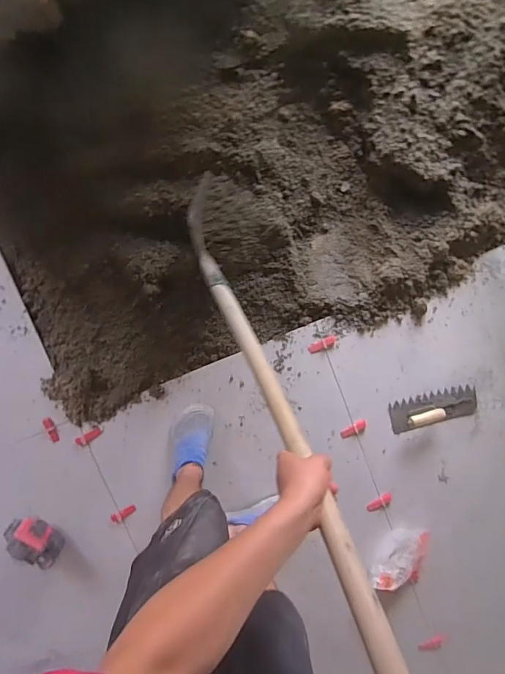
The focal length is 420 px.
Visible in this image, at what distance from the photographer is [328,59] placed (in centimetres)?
116.2

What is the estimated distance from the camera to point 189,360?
122.7 centimetres

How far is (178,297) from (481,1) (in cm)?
112.3

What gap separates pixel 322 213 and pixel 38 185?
79.5 centimetres

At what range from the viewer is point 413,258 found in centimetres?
122.7

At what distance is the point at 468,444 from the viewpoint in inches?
54.05

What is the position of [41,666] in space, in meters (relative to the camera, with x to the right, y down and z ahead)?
(-0.621, 0.967, 1.238)

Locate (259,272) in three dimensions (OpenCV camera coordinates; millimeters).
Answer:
(20, -182, 1196)

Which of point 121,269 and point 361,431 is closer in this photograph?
point 121,269

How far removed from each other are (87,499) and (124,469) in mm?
132

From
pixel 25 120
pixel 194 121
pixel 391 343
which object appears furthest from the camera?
pixel 391 343

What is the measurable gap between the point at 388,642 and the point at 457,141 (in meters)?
1.24

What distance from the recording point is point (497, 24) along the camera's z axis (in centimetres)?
109.5

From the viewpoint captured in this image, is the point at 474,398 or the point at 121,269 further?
the point at 474,398

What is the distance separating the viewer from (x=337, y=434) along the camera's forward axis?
4.326 feet

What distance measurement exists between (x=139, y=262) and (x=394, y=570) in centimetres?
120.8

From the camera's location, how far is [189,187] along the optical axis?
1.15 meters

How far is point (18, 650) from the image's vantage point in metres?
1.24

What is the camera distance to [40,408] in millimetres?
1182

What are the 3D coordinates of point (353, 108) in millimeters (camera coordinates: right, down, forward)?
(293, -667, 1227)

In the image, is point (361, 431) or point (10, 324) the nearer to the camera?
point (10, 324)

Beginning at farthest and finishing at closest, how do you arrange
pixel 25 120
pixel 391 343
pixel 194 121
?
1. pixel 391 343
2. pixel 194 121
3. pixel 25 120

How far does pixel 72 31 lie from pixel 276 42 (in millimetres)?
538
